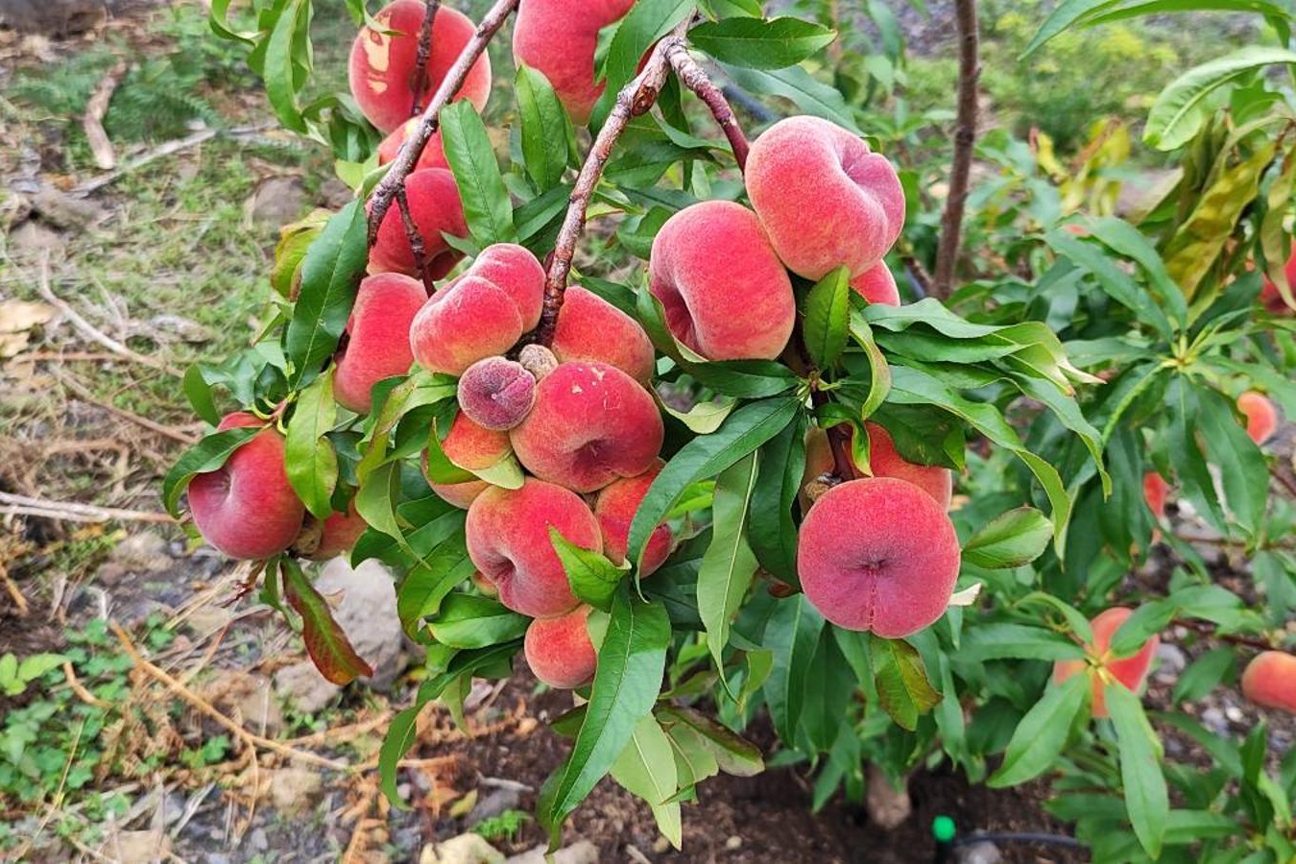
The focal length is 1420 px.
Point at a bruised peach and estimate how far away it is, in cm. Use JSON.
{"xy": [824, 196], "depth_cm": 52.9}
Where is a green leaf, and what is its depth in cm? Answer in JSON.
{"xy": [609, 703], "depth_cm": 53.4}
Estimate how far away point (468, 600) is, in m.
0.645
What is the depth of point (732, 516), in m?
0.562
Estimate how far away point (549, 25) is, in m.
0.649
